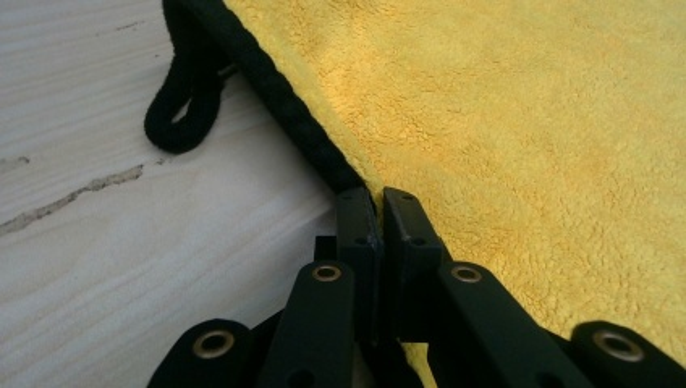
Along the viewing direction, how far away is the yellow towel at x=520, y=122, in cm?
The yellow towel at x=520, y=122 sits 15.5 cm from the camera.

